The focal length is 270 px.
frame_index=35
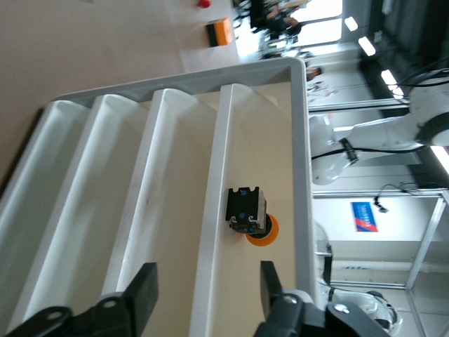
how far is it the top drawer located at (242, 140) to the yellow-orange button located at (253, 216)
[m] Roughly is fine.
about 0.09 metres

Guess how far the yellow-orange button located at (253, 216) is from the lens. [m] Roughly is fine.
about 0.21 metres

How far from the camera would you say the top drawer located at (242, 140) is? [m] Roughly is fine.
about 0.27 metres

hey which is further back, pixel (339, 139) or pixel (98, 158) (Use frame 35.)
pixel (339, 139)

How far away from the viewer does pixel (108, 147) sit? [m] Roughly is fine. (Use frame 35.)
about 0.28 metres

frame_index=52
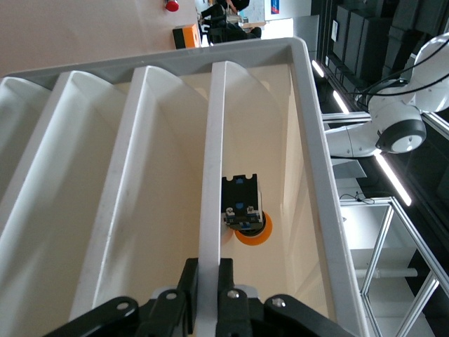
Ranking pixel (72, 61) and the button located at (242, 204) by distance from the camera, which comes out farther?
pixel (72, 61)

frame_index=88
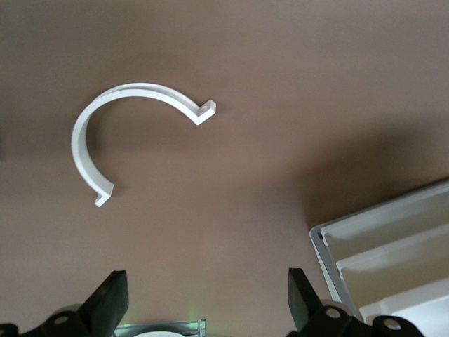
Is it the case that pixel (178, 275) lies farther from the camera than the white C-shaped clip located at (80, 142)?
yes

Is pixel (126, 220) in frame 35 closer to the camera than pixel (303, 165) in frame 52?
no

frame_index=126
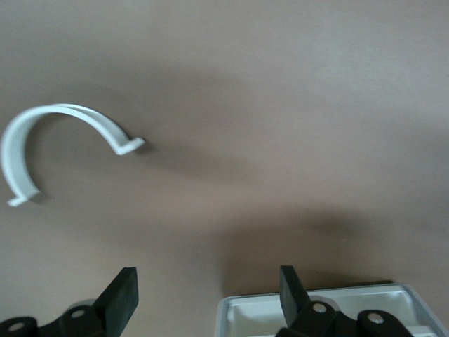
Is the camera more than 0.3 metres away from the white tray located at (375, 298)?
yes

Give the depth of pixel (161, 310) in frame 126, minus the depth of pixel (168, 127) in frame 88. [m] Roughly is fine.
0.12 metres

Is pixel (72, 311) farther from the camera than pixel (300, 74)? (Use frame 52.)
no

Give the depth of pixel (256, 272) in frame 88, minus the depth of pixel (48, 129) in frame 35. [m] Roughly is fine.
0.21 metres

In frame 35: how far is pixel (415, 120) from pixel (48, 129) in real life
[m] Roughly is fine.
about 0.71 metres

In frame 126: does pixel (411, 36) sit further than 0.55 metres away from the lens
no

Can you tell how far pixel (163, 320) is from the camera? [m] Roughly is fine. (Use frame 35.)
about 0.21 metres

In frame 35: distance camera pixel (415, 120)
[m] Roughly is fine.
about 0.62 metres

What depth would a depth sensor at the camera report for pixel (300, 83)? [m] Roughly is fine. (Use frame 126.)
about 0.31 metres

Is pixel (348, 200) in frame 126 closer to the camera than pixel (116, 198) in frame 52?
no

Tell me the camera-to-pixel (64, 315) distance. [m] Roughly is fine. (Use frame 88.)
about 0.10 metres

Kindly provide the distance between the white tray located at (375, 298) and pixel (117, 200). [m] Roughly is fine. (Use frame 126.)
about 0.39 metres

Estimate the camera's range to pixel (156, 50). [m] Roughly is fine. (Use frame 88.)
about 0.27 metres

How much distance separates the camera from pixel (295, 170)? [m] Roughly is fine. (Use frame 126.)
about 0.35 metres

